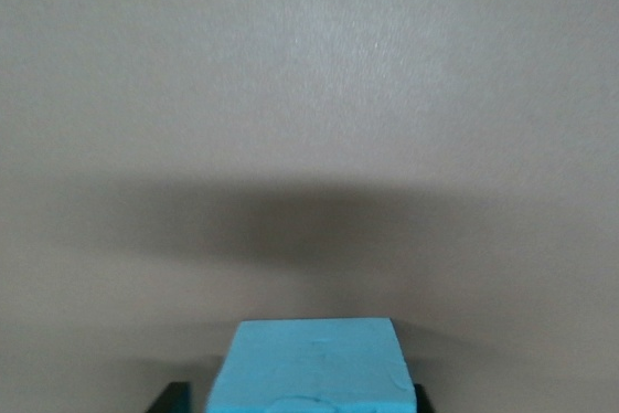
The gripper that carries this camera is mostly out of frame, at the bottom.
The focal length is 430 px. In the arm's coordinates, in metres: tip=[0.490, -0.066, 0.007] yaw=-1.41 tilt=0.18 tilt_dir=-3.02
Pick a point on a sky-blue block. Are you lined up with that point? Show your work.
Sky-blue block: pixel (311, 410)
Where the gripper would land: (296, 399)
Offset right in the picture ≈ 0.008 m
Offset up in the picture ≈ 0.024 m (as if seen from straight overhead; perspective puts the point's pixel below the landing spot)
Picture right, in the arm's axes = (cos(yaw), sin(yaw)) = (cos(-1.41), sin(-1.41)) = (0.160, -0.987)
Picture up, in the arm's axes = (-sin(yaw), cos(yaw)) = (0.987, 0.160)
Move = offset right × picture right + offset up × picture up = 0.008 × (0.160, -0.987) + 0.024 × (0.987, 0.160) = (0.025, -0.004) m
Goal = tip + move = (0.490, -0.066) + (0.025, -0.004) = (0.515, -0.070) m
Length of the move = √(0.025² + (-0.004)²) = 0.025 m
Lined up (within 0.02 m)? 0.025 ≥ 0.02, so no
